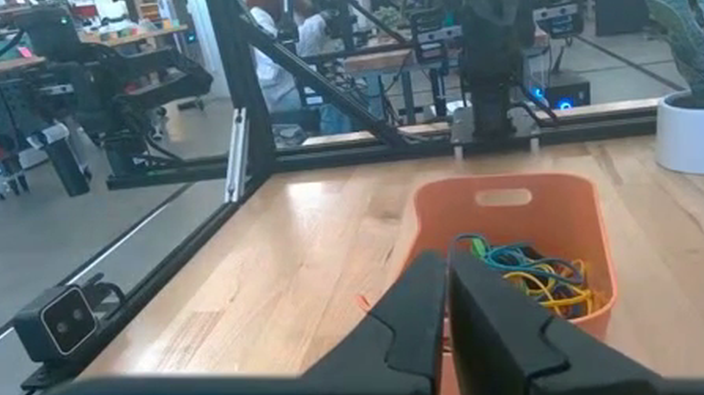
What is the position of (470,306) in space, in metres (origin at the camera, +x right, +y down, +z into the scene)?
(0.020, 0.019, 0.086)

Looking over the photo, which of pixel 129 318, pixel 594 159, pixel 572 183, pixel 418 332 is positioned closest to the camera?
pixel 418 332

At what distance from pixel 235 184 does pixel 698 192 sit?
577 millimetres

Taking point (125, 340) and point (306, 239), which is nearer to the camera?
point (125, 340)

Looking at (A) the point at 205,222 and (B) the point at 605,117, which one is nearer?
(A) the point at 205,222

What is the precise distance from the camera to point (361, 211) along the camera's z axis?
62.2 cm

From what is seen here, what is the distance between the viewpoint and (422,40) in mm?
574

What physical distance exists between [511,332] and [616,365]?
0.048 ft

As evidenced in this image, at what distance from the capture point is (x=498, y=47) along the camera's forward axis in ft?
1.830

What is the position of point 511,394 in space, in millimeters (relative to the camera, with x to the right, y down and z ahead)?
(21, 27, 67)

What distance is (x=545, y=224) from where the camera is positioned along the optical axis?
1.376ft

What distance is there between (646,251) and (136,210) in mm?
3467

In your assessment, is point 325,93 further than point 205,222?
Yes

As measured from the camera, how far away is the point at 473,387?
87mm

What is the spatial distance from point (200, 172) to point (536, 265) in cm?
62.8

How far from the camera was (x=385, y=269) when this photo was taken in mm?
484

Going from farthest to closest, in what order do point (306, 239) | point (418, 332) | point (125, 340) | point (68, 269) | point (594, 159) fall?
point (68, 269), point (594, 159), point (306, 239), point (125, 340), point (418, 332)

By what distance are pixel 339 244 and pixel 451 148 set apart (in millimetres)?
292

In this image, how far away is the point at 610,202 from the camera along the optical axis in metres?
0.528

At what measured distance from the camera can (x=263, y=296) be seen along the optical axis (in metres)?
0.478

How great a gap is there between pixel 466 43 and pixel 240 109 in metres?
0.362

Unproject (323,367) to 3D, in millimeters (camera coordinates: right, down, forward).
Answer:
(-3, 20, 62)

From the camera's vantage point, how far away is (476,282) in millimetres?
89
